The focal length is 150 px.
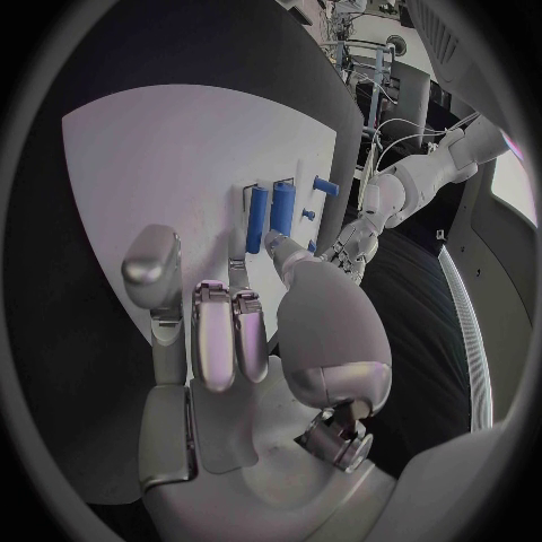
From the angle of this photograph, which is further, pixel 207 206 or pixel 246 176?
pixel 246 176

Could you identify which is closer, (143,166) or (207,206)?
(143,166)

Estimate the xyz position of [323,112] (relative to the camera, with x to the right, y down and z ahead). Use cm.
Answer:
(9.9, -22.2, 20.0)

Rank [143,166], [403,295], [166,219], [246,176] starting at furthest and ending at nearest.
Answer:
[403,295] → [246,176] → [166,219] → [143,166]

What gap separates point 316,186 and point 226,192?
7.22 inches

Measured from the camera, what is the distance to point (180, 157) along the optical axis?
83mm

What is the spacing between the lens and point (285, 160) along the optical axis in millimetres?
170

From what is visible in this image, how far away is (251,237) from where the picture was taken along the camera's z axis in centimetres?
14.8

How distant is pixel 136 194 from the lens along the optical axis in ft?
0.225

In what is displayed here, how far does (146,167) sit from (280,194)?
0.120 m

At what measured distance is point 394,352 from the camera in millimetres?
745

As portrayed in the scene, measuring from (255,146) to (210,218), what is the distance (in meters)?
0.072

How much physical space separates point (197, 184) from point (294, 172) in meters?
0.142

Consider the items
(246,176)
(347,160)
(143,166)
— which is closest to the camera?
(143,166)

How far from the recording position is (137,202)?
0.071 meters

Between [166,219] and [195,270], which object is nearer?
[166,219]

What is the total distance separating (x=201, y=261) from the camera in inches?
5.15

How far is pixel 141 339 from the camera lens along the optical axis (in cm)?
10.6

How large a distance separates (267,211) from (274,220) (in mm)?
12

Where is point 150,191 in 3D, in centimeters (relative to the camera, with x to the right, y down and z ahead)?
(-7.4, -4.1, 7.6)

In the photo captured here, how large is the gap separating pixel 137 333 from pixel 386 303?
4.700 feet

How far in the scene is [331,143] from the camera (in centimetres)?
26.3

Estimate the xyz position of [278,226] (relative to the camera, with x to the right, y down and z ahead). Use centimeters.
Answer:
(1.3, -3.9, 16.5)
